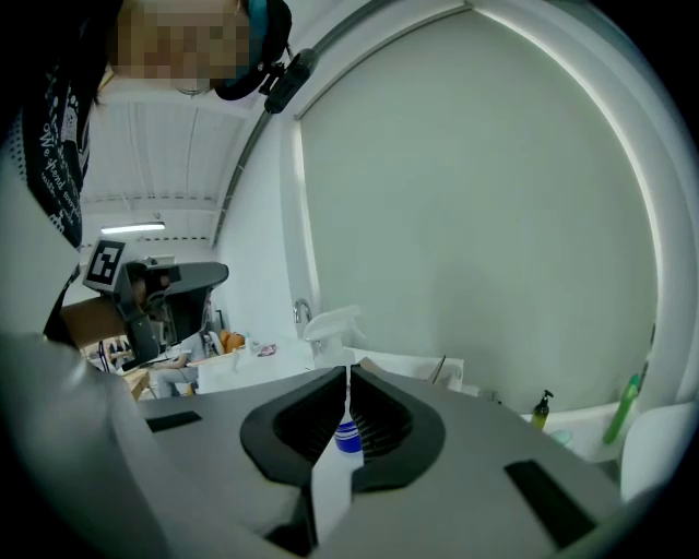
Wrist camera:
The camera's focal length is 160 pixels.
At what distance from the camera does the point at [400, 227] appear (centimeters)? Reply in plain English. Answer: From the lens, the point at [400, 227] is about 62.9 cm away.
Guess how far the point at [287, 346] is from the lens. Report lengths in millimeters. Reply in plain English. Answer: The point at [287, 346] appears at a camera distance of 854 mm.
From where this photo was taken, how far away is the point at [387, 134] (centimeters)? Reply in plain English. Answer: From where the picture was taken, the point at [387, 134] is about 60.2 cm away.
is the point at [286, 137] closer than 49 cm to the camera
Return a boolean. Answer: False
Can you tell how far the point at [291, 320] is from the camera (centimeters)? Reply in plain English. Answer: Relative to the camera, the point at [291, 320] sits at a depth of 90.1 cm.
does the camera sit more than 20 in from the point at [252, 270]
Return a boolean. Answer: True
